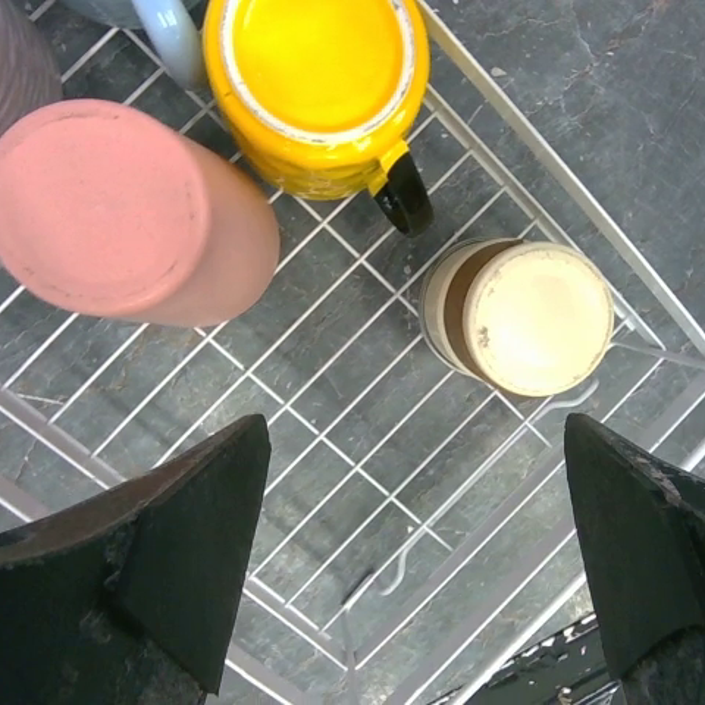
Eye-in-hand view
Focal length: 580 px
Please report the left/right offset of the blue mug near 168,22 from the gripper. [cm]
Roughly 9.0 cm to the left.

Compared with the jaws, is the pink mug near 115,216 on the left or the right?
Left, no doubt.

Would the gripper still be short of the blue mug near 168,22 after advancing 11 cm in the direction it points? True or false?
true

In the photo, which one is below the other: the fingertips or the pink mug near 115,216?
In the photo, the fingertips are below the pink mug near 115,216.

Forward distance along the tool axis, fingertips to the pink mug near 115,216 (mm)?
Roughly 52 mm ahead of the tips.

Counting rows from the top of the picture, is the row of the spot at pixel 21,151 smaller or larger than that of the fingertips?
The row number is smaller for the spot at pixel 21,151.

